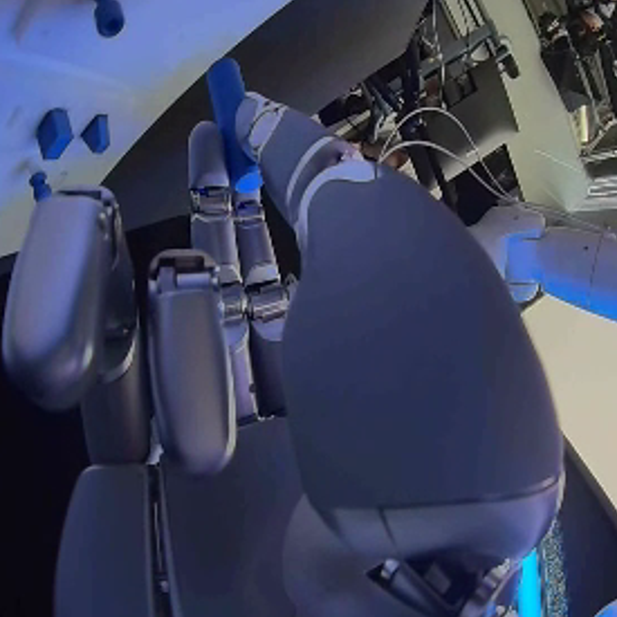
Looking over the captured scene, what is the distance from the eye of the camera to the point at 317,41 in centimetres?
28.1

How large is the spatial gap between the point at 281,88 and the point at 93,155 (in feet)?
0.824

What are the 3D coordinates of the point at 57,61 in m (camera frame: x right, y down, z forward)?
(-0.132, -0.094, 0.100)

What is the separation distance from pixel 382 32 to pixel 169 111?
12.59 inches

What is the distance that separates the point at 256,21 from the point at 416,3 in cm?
27.6

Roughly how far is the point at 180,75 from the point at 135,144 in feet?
0.290

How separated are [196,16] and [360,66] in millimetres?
394

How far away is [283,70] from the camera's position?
12.01 inches

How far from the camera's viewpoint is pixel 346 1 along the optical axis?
23.1cm

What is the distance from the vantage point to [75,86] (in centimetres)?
12.4

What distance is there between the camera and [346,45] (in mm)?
337

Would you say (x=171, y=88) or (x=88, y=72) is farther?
(x=171, y=88)

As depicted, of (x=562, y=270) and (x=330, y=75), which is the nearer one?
(x=562, y=270)

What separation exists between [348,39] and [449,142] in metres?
1.073

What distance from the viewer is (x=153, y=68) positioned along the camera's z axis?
0.531 feet

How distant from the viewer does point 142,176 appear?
1.072ft

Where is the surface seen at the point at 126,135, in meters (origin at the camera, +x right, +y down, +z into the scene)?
(-0.161, -0.114, 0.217)

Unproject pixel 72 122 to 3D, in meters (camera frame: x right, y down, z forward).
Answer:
(-0.157, -0.090, 0.146)

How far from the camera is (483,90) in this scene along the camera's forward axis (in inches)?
41.32

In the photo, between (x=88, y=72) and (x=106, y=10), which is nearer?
(x=106, y=10)

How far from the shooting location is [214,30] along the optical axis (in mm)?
165

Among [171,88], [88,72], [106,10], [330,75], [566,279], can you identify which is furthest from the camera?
[330,75]

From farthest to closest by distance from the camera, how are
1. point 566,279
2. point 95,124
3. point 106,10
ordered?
1. point 566,279
2. point 95,124
3. point 106,10
